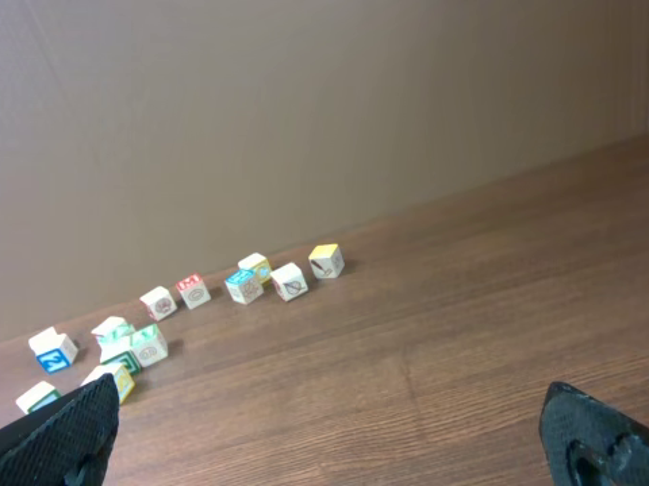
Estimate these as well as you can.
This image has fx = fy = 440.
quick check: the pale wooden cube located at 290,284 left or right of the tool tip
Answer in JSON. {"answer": "left"}
